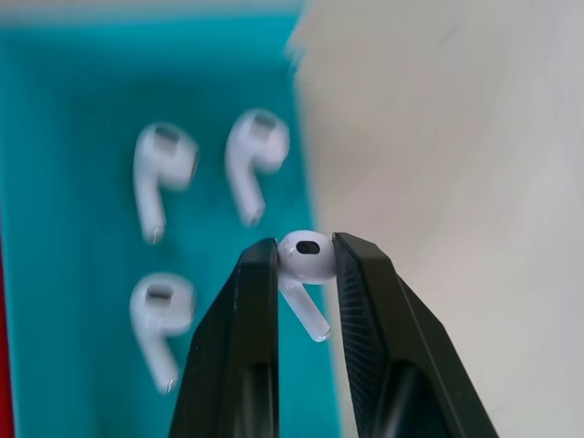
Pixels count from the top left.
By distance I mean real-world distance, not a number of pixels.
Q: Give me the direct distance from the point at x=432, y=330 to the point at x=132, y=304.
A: Around 0.120 m.
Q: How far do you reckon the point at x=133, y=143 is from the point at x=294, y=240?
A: It comes to 0.098 m.
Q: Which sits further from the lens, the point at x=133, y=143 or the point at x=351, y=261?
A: That's the point at x=133, y=143.
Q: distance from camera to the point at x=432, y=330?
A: Its depth is about 0.064 m.
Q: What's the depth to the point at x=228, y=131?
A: Depth: 0.159 m.
